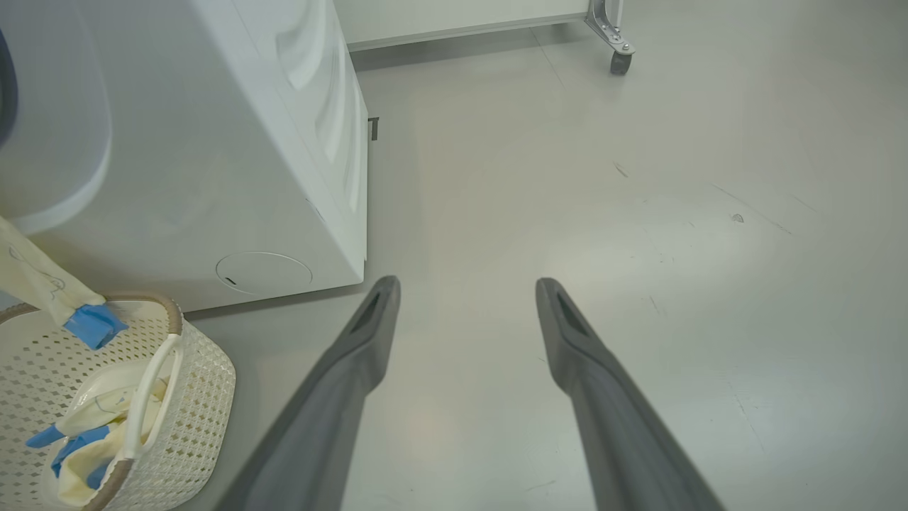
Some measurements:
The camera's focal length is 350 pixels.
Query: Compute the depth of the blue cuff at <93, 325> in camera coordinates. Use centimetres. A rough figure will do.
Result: I'd estimate 33 centimetres.
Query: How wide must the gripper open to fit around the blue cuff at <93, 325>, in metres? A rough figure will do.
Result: Probably around 0.04 metres.
